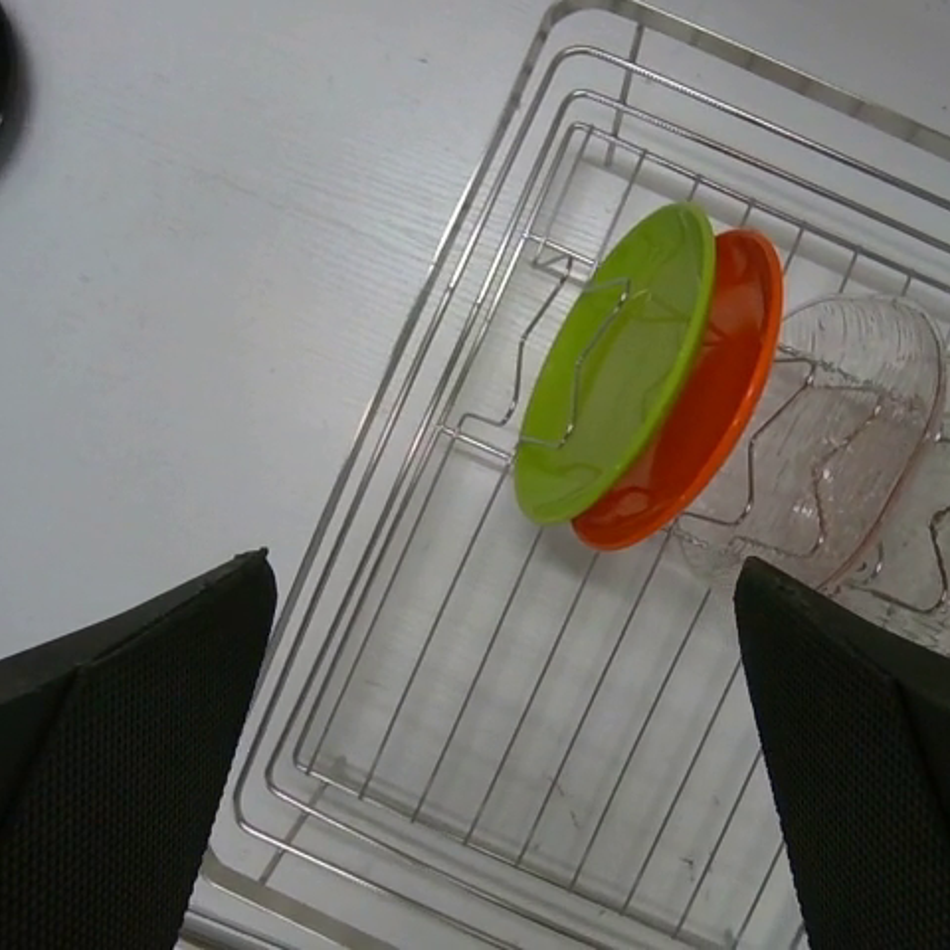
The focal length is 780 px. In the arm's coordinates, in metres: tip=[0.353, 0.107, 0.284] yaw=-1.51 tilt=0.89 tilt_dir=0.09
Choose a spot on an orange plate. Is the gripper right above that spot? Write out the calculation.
Orange plate: at (703, 426)
Going straight down, the gripper lands at: (538, 521)
Offset right in the picture: about 0.063 m
Offset up in the picture: about 0.039 m
Picture right, in the arm's axes = (cos(yaw), sin(yaw)) = (cos(-1.51), sin(-1.51)) = (0.061, -0.998)
Picture up, in the arm's axes = (-sin(yaw), cos(yaw)) = (0.998, 0.061)
Move = offset right * picture right + offset up * picture up = 0.063 * (0.061, -0.998) + 0.039 * (0.998, 0.061) = (0.043, -0.060) m
Goal = tip + move = (0.353, 0.107) + (0.043, -0.060) = (0.396, 0.047) m
Distance to move = sqrt(0.043^2 + (-0.060)^2) = 0.074 m
Lined up (within 0.02 m)? 0.074 >= 0.02, so no
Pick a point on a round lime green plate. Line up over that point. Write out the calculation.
Round lime green plate: at (584, 434)
Going straight down, the gripper lands at: (538, 521)
Offset right in the picture: about 0.021 m
Offset up in the picture: about 0.040 m
Picture right, in the arm's axes = (cos(yaw), sin(yaw)) = (cos(-1.51), sin(-1.51)) = (0.061, -0.998)
Picture up, in the arm's axes = (-sin(yaw), cos(yaw)) = (0.998, 0.061)
Move = offset right * picture right + offset up * picture up = 0.021 * (0.061, -0.998) + 0.040 * (0.998, 0.061) = (0.041, -0.019) m
Goal = tip + move = (0.353, 0.107) + (0.041, -0.019) = (0.394, 0.088) m
Distance to move = sqrt(0.041^2 + (-0.019)^2) = 0.045 m
Lined up before the move (within 0.02 m)? 0.045 >= 0.02, so no
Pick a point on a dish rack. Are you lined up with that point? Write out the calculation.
Dish rack: at (505, 737)
Going straight down, the gripper lands at: (538, 521)
Offset right in the picture: about -0.016 m
Offset up in the picture: about -0.119 m
Picture right, in the arm's axes = (cos(yaw), sin(yaw)) = (cos(-1.51), sin(-1.51)) = (0.061, -0.998)
Picture up, in the arm's axes = (-sin(yaw), cos(yaw)) = (0.998, 0.061)
Move = offset right * picture right + offset up * picture up = -0.016 * (0.061, -0.998) + (-0.119) * (0.998, 0.061) = (-0.120, 0.009) m
Goal = tip + move = (0.353, 0.107) + (-0.120, 0.009) = (0.233, 0.116) m
Distance to move = sqrt((-0.120)^2 + 0.009^2) = 0.120 m
Lined up (within 0.02 m)? 0.120 >= 0.02, so no
